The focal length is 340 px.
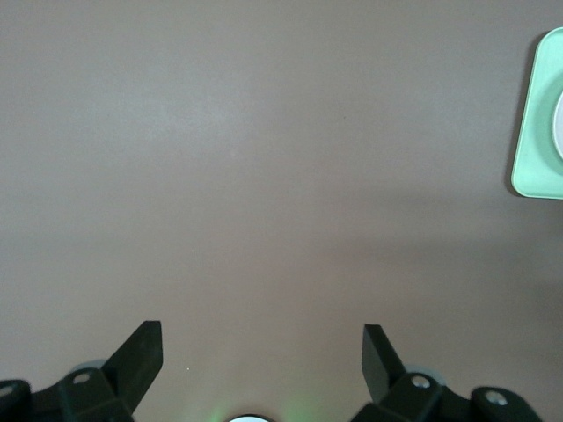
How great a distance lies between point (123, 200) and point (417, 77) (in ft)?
1.81

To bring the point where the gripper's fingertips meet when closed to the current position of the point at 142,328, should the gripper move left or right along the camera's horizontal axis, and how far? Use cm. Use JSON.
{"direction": "left", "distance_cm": 4.9}

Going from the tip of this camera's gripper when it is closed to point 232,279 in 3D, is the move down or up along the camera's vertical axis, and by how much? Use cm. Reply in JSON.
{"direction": "down", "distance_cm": 5.7}

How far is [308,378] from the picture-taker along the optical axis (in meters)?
0.66

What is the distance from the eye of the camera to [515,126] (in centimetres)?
56.4

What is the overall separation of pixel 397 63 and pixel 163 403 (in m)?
0.78

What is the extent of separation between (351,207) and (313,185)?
77mm

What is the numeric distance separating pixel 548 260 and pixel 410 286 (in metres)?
0.25

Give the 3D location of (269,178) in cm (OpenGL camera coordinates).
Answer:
(-2.6, 6.4, -59.7)

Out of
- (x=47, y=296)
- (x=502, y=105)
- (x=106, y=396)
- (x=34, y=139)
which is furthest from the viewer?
(x=47, y=296)

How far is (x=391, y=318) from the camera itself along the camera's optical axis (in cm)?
63.1

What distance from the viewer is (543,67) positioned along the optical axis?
0.54 m

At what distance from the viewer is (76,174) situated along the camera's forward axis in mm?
610

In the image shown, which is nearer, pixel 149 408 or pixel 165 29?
pixel 165 29

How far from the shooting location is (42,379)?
0.69 meters

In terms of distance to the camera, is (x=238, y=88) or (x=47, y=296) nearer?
(x=238, y=88)

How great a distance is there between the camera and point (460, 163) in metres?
0.58

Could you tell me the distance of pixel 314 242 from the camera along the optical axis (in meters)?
0.61

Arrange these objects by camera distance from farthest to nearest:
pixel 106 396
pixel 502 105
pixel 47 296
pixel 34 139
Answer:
pixel 47 296 > pixel 34 139 > pixel 502 105 > pixel 106 396

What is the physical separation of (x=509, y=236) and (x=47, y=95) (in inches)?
33.35

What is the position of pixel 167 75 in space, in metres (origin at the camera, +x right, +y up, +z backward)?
(-0.197, 0.236, -0.573)

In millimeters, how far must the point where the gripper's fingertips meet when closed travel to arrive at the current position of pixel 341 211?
456

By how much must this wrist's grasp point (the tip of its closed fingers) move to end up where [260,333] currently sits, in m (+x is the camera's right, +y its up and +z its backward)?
(-0.034, -0.164, -0.484)

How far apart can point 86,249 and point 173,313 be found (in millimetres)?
202

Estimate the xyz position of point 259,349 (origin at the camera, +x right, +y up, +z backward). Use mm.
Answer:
(-49, -259, -654)

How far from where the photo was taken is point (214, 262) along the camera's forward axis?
2.060 feet

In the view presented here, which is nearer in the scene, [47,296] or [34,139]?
[34,139]
